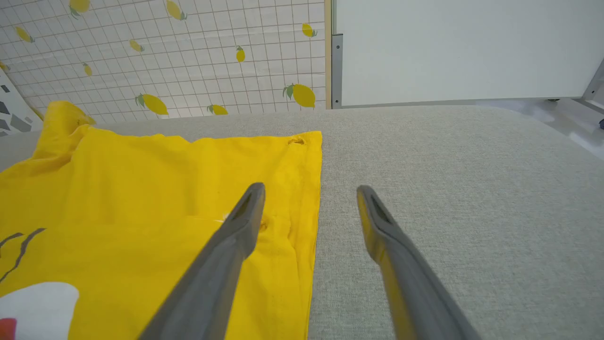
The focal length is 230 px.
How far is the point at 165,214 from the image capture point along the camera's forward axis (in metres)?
0.202

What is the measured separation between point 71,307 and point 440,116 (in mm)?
435

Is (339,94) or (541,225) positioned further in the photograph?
(339,94)

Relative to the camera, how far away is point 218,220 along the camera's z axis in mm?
191

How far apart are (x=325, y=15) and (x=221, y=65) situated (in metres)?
0.384

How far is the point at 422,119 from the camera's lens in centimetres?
33.2

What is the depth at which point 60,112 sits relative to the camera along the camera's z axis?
0.967 ft

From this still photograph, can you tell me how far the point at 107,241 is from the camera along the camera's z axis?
17.9cm

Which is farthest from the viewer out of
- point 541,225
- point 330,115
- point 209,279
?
point 330,115

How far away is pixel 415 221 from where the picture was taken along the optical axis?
0.603ft

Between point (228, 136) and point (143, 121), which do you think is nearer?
point (228, 136)

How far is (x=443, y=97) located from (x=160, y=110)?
3.971 feet

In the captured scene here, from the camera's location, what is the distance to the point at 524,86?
3.223 feet

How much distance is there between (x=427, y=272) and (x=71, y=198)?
30.3 cm

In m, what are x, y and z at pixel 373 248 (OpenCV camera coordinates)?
(0.026, 0.028, 0.084)

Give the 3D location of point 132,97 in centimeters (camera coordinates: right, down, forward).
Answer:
(-66.1, -28.3, 89.5)

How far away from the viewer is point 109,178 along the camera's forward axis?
9.59 inches

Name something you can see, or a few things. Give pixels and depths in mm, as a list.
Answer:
- lemon-print tiled wall (165, 56): 794 mm
- white panel (462, 47): 898 mm
